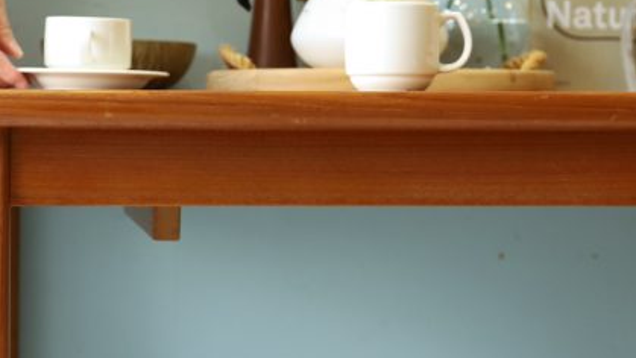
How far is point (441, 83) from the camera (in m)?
1.501
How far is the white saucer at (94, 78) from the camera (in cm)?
124.9
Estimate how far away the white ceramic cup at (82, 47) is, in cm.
128.2
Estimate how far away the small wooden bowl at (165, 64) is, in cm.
169.4
